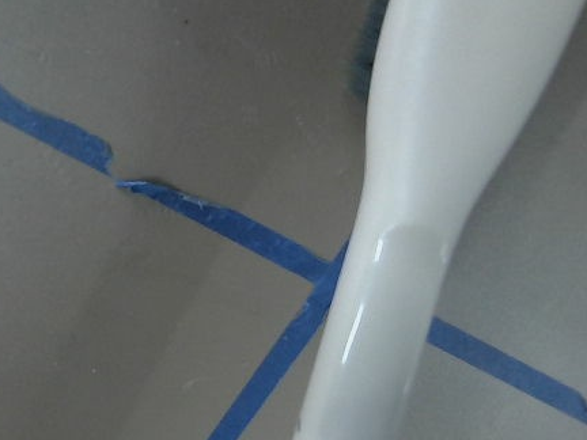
Find the depth of pixel (249,327). Use cm. Tell me briefly. Answer: The depth is 21.8 centimetres.
Check whether pixel (59,98) lies at a greater depth than pixel (526,317). Answer: no
Estimate depth: pixel (450,344). Use cm. Tell me briefly. Answer: Roughly 22.3 centimetres.
Camera distance of pixel (292,235) (cm)? Tell me briefly. Answer: Estimated at 20.5 centimetres.
Tell me how far into the scene pixel (249,107) sits, measured from the camera. Use cm. Tell me briefly. Answer: 19.0 centimetres, roughly.
How far away from the viewer does pixel (132,110) sit (cm)? Tell me briefly. Answer: It's about 18.8 centimetres away.
